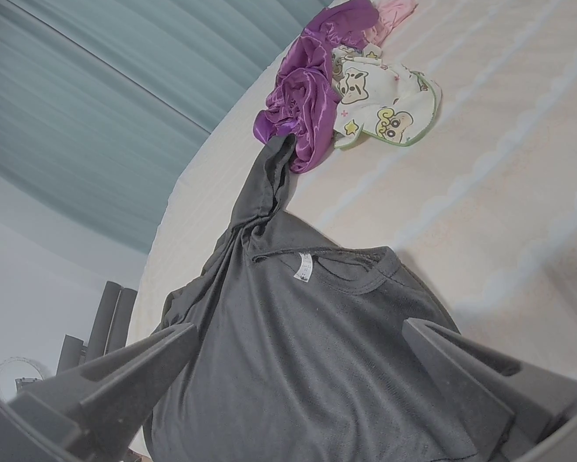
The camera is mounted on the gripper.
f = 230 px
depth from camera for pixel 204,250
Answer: approximately 47.7 cm
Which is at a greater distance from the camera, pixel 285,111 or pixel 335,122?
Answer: pixel 285,111
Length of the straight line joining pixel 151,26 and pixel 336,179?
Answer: approximately 165.9 cm
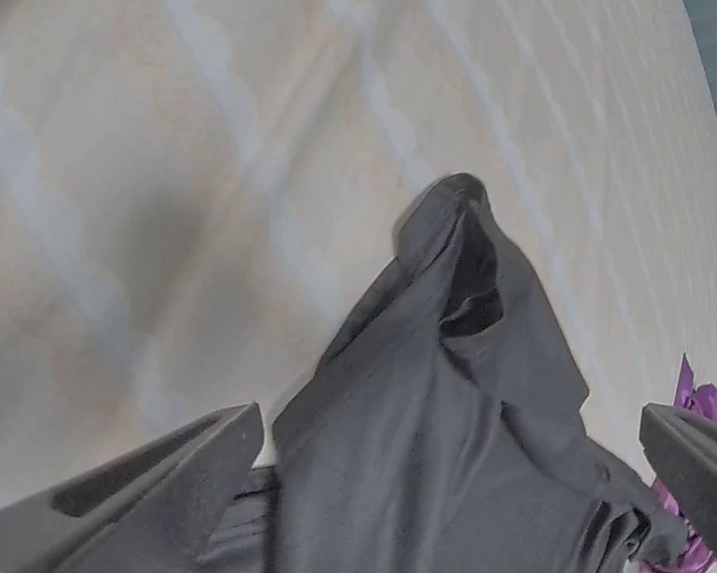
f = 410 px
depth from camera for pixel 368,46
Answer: approximately 17.6 cm
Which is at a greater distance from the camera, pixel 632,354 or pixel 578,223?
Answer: pixel 632,354
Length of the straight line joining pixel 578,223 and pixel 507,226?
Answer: approximately 9.6 cm
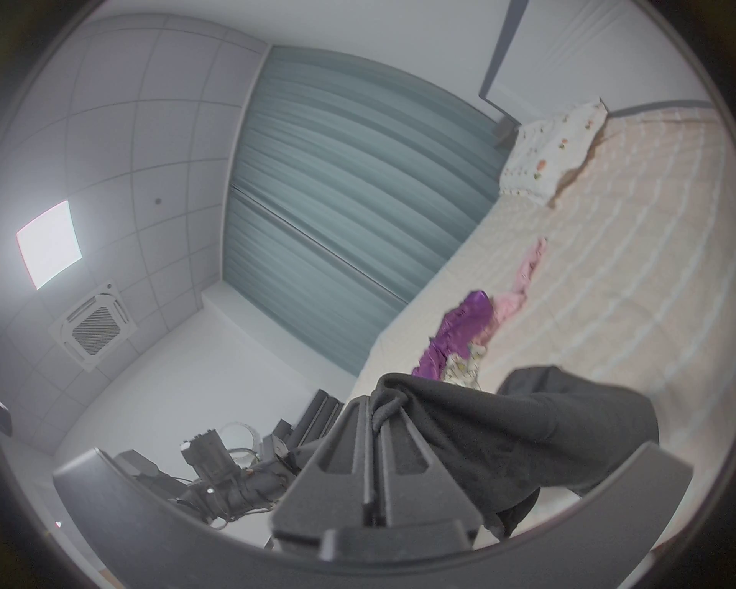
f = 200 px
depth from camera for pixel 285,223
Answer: approximately 198.0 cm
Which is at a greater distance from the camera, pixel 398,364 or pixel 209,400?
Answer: pixel 209,400
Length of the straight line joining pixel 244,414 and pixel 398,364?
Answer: approximately 248.9 cm
